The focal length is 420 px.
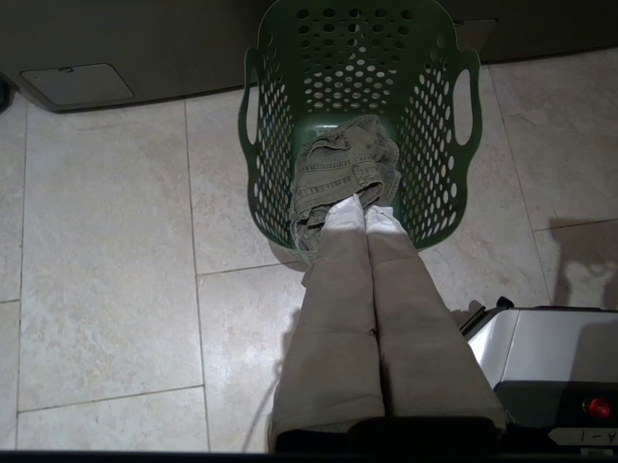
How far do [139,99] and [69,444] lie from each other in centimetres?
68.4

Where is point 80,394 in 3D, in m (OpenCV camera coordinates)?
(-0.423, 0.302, 0.780)

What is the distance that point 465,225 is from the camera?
2.780 feet

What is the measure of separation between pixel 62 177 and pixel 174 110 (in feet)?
0.888

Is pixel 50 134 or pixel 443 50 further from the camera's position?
pixel 50 134

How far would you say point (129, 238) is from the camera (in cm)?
85.5

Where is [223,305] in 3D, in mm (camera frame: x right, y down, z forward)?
(-167, 143, 815)

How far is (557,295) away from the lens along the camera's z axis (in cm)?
80.8

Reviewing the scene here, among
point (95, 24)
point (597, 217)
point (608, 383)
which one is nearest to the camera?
point (608, 383)

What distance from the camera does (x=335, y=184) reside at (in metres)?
0.763

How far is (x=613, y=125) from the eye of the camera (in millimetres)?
895

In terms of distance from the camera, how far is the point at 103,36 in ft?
2.327

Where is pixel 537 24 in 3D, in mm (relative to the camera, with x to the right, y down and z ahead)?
(457, -414, 819)

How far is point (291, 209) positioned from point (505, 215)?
444 mm

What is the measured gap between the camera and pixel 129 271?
83.7 centimetres

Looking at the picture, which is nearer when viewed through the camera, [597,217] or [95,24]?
[95,24]

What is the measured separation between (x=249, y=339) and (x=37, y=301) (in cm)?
42.3

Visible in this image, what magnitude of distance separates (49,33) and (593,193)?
1.063 meters

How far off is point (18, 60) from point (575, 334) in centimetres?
98.5

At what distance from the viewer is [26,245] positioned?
857 millimetres

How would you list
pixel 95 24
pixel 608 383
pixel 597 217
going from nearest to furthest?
1. pixel 608 383
2. pixel 95 24
3. pixel 597 217

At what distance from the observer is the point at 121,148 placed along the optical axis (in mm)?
904
